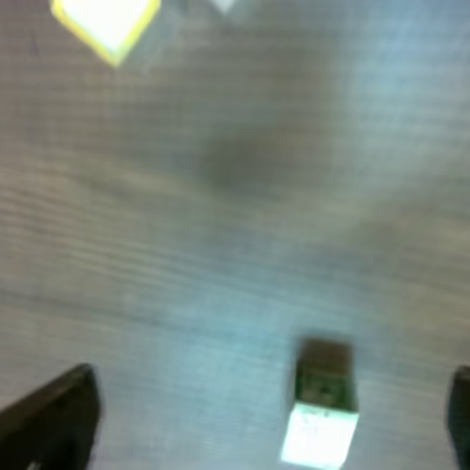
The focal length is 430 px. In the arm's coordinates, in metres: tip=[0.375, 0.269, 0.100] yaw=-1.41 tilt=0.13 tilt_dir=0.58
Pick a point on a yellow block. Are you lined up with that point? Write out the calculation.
Yellow block: at (109, 24)
Going straight down, the gripper lands at: (284, 238)
Error right in the image ≈ -0.060 m
Error up in the image ≈ 0.086 m
Image right, in the arm's axes = (cos(yaw), sin(yaw)) = (cos(-1.41), sin(-1.41)) = (0.160, -0.987)
Image up, in the arm's axes = (-sin(yaw), cos(yaw)) = (0.987, 0.160)
Move = error right × image right + error up × image up = -0.060 × (0.160, -0.987) + 0.086 × (0.987, 0.160) = (0.075, 0.073) m
Goal = tip + move = (0.375, 0.269) + (0.075, 0.073) = (0.450, 0.342) m
Length of the move = √(0.075² + 0.073²) = 0.105 m
Lined up (within 0.02 m)? 0.105 ≥ 0.02, so no
